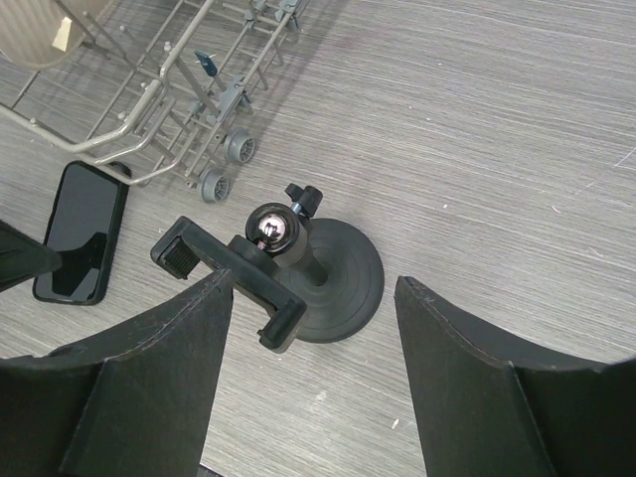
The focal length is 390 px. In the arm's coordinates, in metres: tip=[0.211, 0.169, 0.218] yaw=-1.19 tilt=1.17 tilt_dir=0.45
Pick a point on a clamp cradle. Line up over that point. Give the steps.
Clamp cradle: at (314, 295)
Going straight down, the gripper lands at: (352, 322)
Gap right in the picture ~ -0.032 m
Gap up in the picture ~ 0.022 m
Picture right, in the arm's axes = (cos(yaw), sin(yaw)) = (cos(-1.19), sin(-1.19)) = (0.372, -0.928)
Picture up, in the arm's axes = (-sin(yaw), cos(yaw)) = (0.928, 0.372)
Move = gap right * picture right + gap up * picture up = -0.032 * (0.372, -0.928) + 0.022 * (0.928, 0.372) = (0.009, 0.038) m
Goal = tip + move = (0.211, 0.169) + (0.009, 0.038) = (0.220, 0.207) m
Distance to move = sqrt(0.009**2 + 0.038**2) = 0.039 m
Lined up to begin with (within 0.02 m)? 0.039 >= 0.02, so no
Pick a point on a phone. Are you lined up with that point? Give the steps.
Phone: at (84, 223)
Going straight down, the gripper lands at: (352, 322)
Gap right in the picture ~ -0.270 m
Gap up in the picture ~ 0.101 m
Picture right, in the arm's axes = (cos(yaw), sin(yaw)) = (cos(-1.19), sin(-1.19)) = (0.372, -0.928)
Picture up, in the arm's axes = (-sin(yaw), cos(yaw)) = (0.928, 0.372)
Move = gap right * picture right + gap up * picture up = -0.270 * (0.372, -0.928) + 0.101 * (0.928, 0.372) = (-0.007, 0.288) m
Goal = tip + move = (0.211, 0.169) + (-0.007, 0.288) = (0.204, 0.457) m
Distance to move = sqrt((-0.007)**2 + 0.288**2) = 0.288 m
Lined up (within 0.02 m)? 0.288 >= 0.02, so no
